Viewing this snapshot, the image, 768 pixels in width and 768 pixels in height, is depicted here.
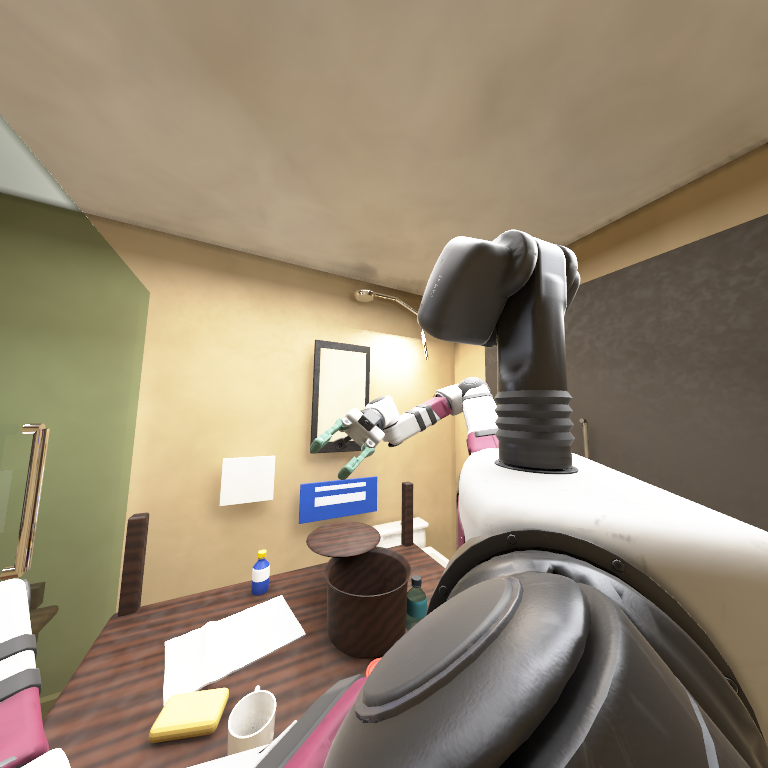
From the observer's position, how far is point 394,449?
2336mm

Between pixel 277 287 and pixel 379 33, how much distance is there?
1.474m

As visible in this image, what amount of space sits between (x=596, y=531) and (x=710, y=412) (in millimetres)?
1594

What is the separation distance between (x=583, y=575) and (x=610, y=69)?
58.88 inches

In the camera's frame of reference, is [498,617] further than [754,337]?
No

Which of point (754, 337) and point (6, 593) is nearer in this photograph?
point (6, 593)

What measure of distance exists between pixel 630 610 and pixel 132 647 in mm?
1252

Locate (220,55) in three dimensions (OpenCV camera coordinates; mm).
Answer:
(-519, -1044, 859)

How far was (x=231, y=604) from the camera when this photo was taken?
95.0cm

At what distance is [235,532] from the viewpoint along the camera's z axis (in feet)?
5.790

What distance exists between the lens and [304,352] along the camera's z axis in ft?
6.762

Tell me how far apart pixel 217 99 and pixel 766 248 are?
2112 millimetres

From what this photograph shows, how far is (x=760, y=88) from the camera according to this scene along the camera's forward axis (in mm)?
923

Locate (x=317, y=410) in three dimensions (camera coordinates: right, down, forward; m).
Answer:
(-0.477, 0.190, 1.940)

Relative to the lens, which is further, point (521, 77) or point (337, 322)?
point (337, 322)

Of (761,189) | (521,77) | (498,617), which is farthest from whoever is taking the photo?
(761,189)

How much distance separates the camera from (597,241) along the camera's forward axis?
1.637 m

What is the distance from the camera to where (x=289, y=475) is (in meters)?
1.941

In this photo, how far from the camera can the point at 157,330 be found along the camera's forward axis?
65.75 inches

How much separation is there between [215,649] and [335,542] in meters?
0.416

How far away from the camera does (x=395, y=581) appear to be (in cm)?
95.2

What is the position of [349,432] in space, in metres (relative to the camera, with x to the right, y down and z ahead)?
(-0.071, 0.099, 0.553)

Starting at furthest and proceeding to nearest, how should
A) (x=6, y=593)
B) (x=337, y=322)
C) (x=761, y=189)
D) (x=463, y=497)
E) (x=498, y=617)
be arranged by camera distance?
(x=337, y=322) → (x=761, y=189) → (x=6, y=593) → (x=463, y=497) → (x=498, y=617)
